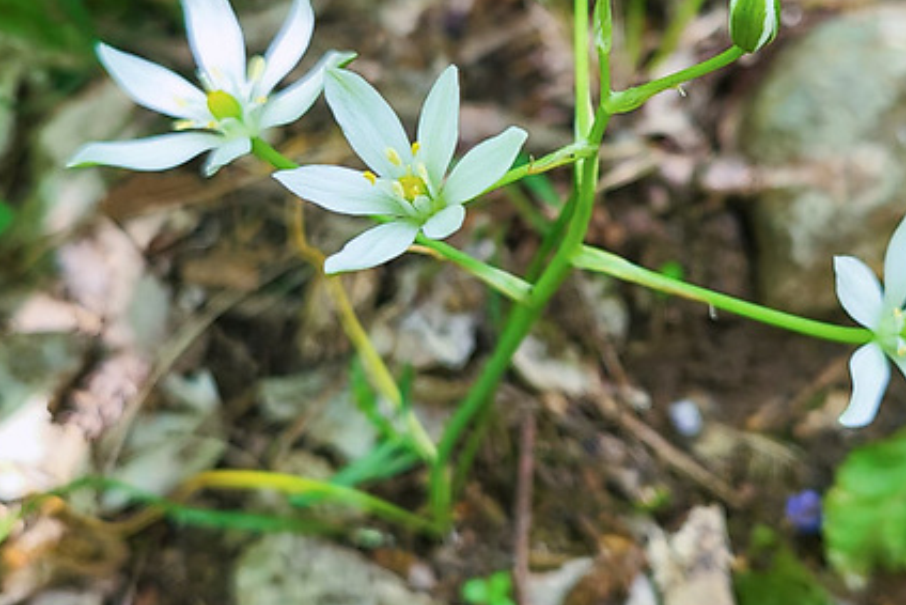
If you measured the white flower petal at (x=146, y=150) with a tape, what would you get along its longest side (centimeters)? 2.0 centimeters
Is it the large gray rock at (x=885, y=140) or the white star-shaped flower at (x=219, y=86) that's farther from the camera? the large gray rock
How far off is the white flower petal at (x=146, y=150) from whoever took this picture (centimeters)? 18.2 centimeters
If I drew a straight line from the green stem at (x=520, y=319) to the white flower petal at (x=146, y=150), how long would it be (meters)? 0.059 meters
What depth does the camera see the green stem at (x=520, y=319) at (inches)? 7.8 inches
